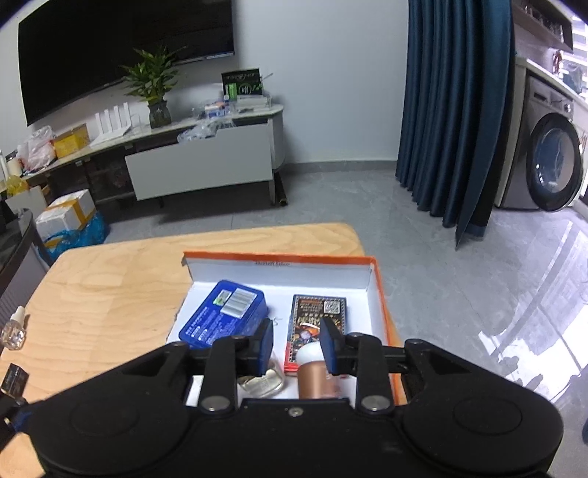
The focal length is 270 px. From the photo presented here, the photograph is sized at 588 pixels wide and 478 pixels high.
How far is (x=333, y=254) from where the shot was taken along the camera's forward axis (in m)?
0.382

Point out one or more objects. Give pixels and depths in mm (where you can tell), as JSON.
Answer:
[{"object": "small black box", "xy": [13, 378]}, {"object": "clear glass bottle", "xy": [262, 382]}, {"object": "table", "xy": [110, 294], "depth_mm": 326}, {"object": "white cap", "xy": [310, 353]}, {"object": "dark patterned card box", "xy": [316, 316]}, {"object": "blue tin", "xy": [224, 316], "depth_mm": 253}]

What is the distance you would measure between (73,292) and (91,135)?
54.85 inches

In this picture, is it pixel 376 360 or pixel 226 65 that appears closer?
pixel 376 360

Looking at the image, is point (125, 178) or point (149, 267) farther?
point (125, 178)

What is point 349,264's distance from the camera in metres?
0.296

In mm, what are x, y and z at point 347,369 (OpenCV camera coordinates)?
(20, 42, 97)

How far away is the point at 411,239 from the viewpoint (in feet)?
3.451

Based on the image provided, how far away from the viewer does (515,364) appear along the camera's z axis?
578 millimetres

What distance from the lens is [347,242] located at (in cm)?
40.0

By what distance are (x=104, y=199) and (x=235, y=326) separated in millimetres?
1279

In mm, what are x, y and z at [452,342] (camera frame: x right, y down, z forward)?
(454, 245, 672)

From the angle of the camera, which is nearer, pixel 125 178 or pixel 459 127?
pixel 459 127

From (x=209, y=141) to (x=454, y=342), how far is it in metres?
1.077

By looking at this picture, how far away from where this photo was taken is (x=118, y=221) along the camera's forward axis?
1.244 meters

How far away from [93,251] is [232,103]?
1007 mm

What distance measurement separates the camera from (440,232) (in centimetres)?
108.9

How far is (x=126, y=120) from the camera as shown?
3.676 feet
